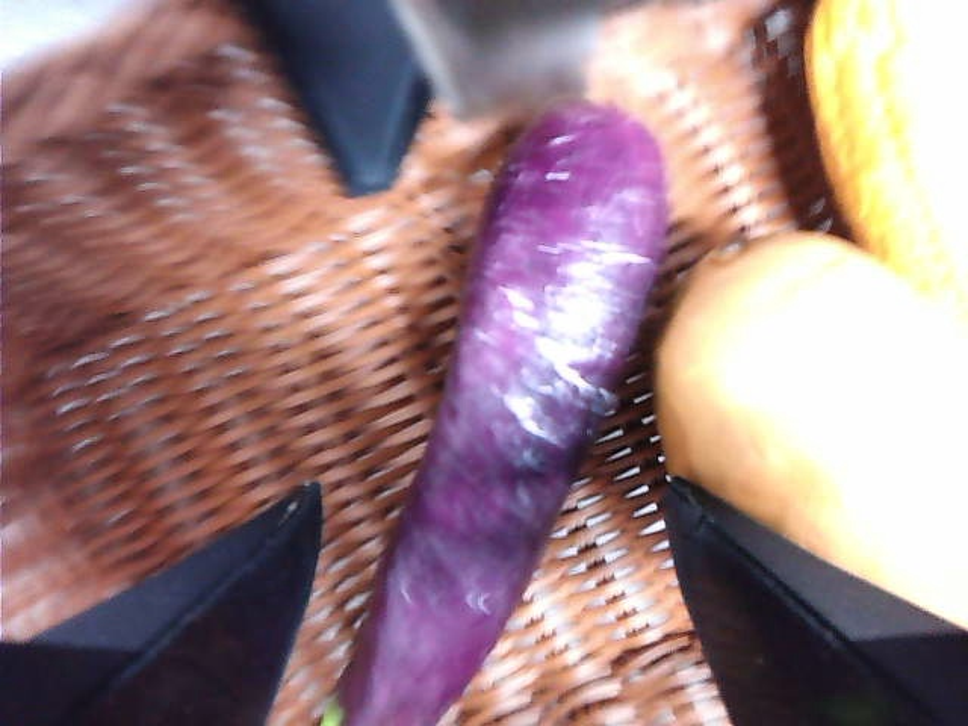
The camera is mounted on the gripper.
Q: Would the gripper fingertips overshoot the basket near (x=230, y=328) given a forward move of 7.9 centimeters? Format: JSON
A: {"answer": true}
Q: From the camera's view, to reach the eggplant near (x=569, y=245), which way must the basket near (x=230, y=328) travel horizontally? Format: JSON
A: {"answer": "right"}
